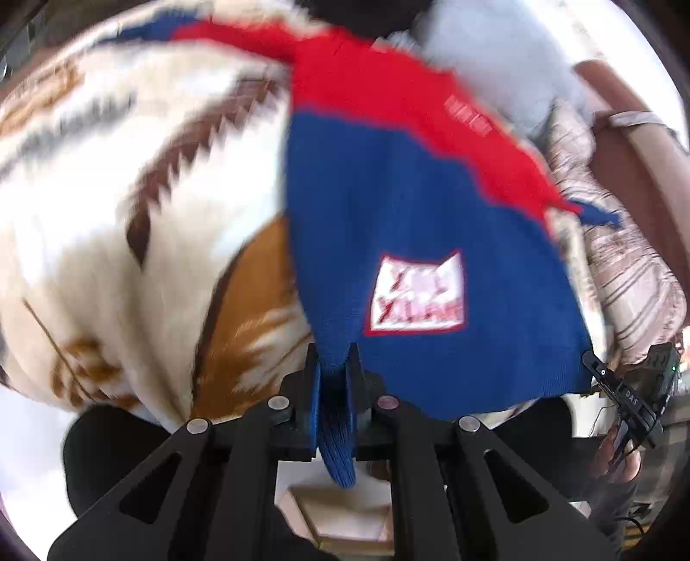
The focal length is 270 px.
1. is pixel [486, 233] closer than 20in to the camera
yes
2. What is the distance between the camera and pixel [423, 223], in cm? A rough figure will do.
~17cm
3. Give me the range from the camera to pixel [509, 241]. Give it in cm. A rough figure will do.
~21cm
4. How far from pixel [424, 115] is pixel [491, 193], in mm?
~111mm
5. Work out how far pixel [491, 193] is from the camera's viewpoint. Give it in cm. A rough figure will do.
~23cm
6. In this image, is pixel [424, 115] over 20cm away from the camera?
yes
